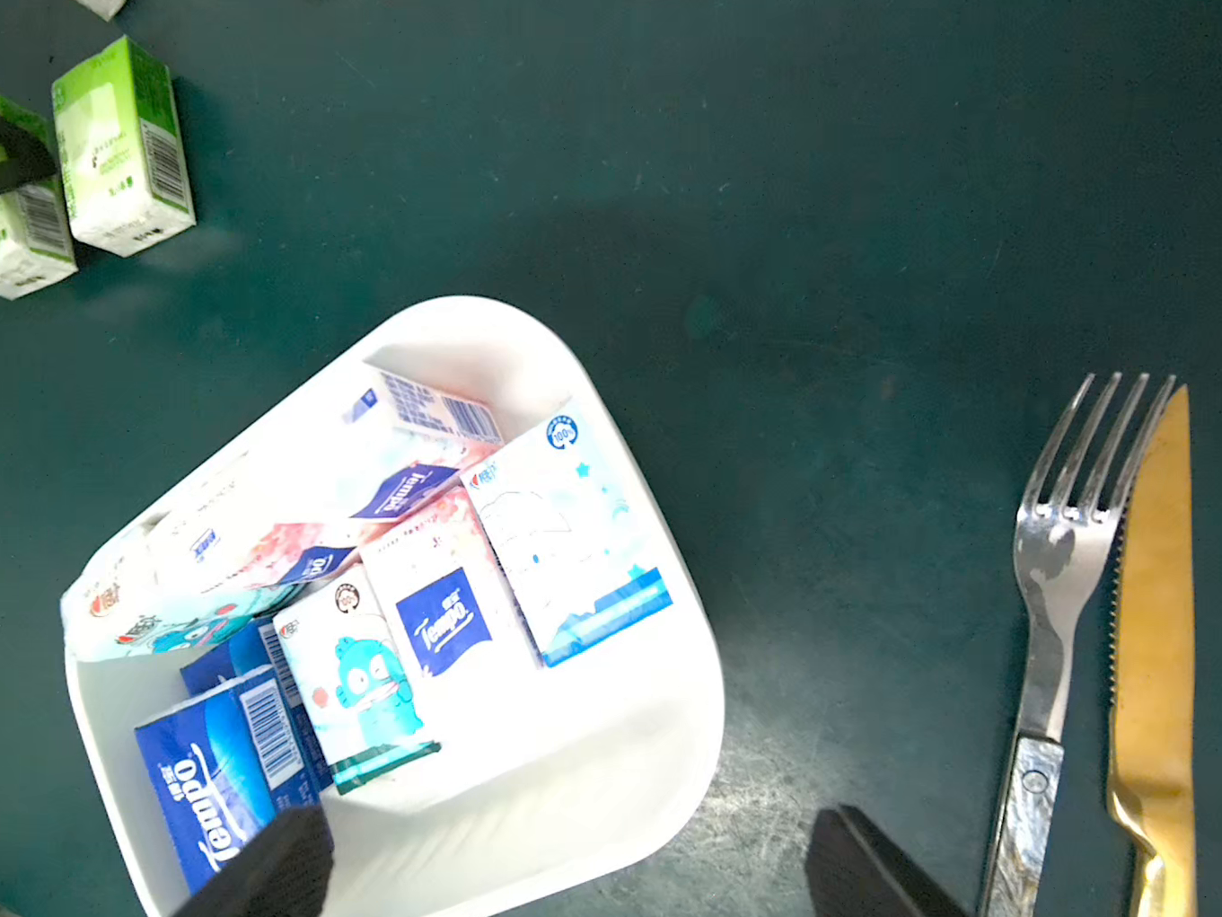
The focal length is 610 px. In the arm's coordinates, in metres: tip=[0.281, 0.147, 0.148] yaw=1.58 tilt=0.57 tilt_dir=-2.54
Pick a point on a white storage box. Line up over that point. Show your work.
White storage box: at (575, 815)
Going straight down, the gripper lands at: (685, 658)
Error right in the image ≈ -0.032 m
Error up in the image ≈ -0.046 m
Image right, in the arm's axes = (cos(yaw), sin(yaw)) = (cos(1.58), sin(1.58)) = (-0.009, 1.000)
Image up, in the arm's axes = (-sin(yaw), cos(yaw)) = (-1.000, -0.009)
Move = error right × image right + error up × image up = -0.032 × (-0.009, 1.000) + (-0.046) × (-1.000, -0.009) = (0.046, -0.032) m
Target = tip + move = (0.281, 0.147) + (0.046, -0.032) = (0.327, 0.115) m
Distance to move = √(0.046² + (-0.032)²) = 0.056 m
Lined up to begin with (within 0.02 m)? 0.056 ≥ 0.02, so no
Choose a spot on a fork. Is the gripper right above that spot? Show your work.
Fork: at (1066, 527)
Going straight down, the gripper lands at: (685, 658)
Error right in the image ≈ 0.115 m
Error up in the image ≈ 0.048 m
Image right, in the arm's axes = (cos(yaw), sin(yaw)) = (cos(1.58), sin(1.58)) = (-0.009, 1.000)
Image up, in the arm's axes = (-sin(yaw), cos(yaw)) = (-1.000, -0.009)
Move = error right × image right + error up × image up = 0.115 × (-0.009, 1.000) + 0.048 × (-1.000, -0.009) = (-0.049, 0.115) m
Target = tip + move = (0.281, 0.147) + (-0.049, 0.115) = (0.232, 0.262) m
Distance to move = √((-0.049)² + 0.115²) = 0.125 m
Lined up (within 0.02 m)? 0.125 ≥ 0.02, so no
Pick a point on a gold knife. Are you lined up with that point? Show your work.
Gold knife: at (1149, 793)
Going straight down, the gripper lands at: (685, 658)
Error right in the image ≈ 0.138 m
Error up in the image ≈ -0.026 m
Image right, in the arm's axes = (cos(yaw), sin(yaw)) = (cos(1.58), sin(1.58)) = (-0.009, 1.000)
Image up, in the arm's axes = (-sin(yaw), cos(yaw)) = (-1.000, -0.009)
Move = error right × image right + error up × image up = 0.138 × (-0.009, 1.000) + (-0.026) × (-1.000, -0.009) = (0.025, 0.138) m
Target = tip + move = (0.281, 0.147) + (0.025, 0.138) = (0.306, 0.285) m
Distance to move = √(0.025² + 0.138²) = 0.140 m
Lined up (within 0.02 m)? 0.140 ≥ 0.02, so no
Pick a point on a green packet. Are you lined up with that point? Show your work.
Green packet: at (119, 138)
Going straight down, the gripper lands at: (685, 658)
Error right in the image ≈ -0.252 m
Error up in the image ≈ 0.209 m
Image right, in the arm's axes = (cos(yaw), sin(yaw)) = (cos(1.58), sin(1.58)) = (-0.009, 1.000)
Image up, in the arm's axes = (-sin(yaw), cos(yaw)) = (-1.000, -0.009)
Move = error right × image right + error up × image up = -0.252 × (-0.009, 1.000) + 0.209 × (-1.000, -0.009) = (-0.207, -0.254) m
Target = tip + move = (0.281, 0.147) + (-0.207, -0.254) = (0.074, -0.107) m
Distance to move = √((-0.207)² + (-0.254)²) = 0.328 m
Lined up (within 0.02 m)? 0.328 ≥ 0.02, so no
